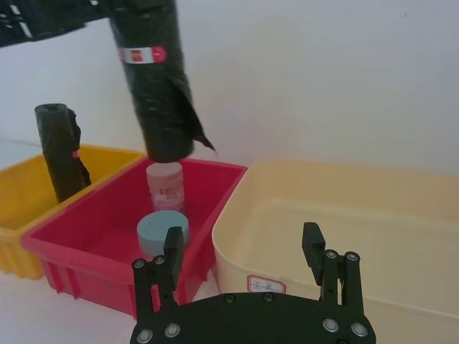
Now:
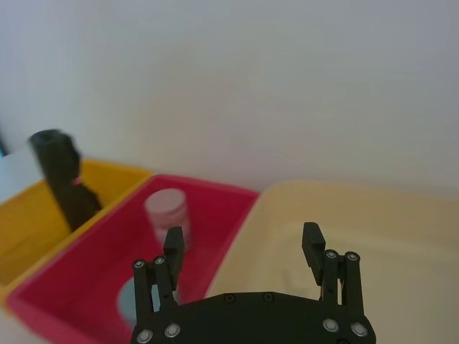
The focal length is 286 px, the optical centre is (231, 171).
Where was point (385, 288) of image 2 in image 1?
[352, 242]
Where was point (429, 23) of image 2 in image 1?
[377, 33]
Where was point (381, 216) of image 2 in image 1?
[346, 188]
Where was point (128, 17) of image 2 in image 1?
hidden
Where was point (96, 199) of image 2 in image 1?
[88, 175]
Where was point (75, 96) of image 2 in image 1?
[63, 87]
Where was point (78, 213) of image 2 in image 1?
[72, 186]
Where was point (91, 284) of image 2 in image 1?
[90, 244]
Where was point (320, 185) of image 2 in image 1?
[297, 162]
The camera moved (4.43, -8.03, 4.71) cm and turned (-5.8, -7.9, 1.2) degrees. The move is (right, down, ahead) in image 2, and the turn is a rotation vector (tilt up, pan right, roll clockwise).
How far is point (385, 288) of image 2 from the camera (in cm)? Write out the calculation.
In image 1: (352, 242)
Lens distortion: small
With the camera's turn undone = (352, 242) rotated by (5.8, 7.9, -1.2) degrees = (400, 213)
Disparity in y = 213 - 288 = -75 px
Pixels from centre = 213 - 171 = 42 px
Depth = (focal length * move down - pixels from centre * move ahead) / disparity = (286 * (-8.03) - 42 * 4.71) / (-75) = (-2296.58 - 197.82) / (-75) = -2494.4 / (-75) = 33.3 cm
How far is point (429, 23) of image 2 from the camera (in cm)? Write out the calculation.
In image 1: (377, 33)
Lens distortion: small
With the camera's turn undone = (377, 33) rotated by (5.8, 7.9, -1.2) degrees = (438, -23)
Disparity in y = -23 - 23 = -46 px
Pixels from centre = -23 - 171 = -194 px
Depth = (focal length * move down - pixels from centre * move ahead) / disparity = (286 * (-8.03) - (-194) * 4.71) / (-46) = (-2296.58 - (-913.74)) / (-46) = -1382.84 / (-46) = 30.1 cm
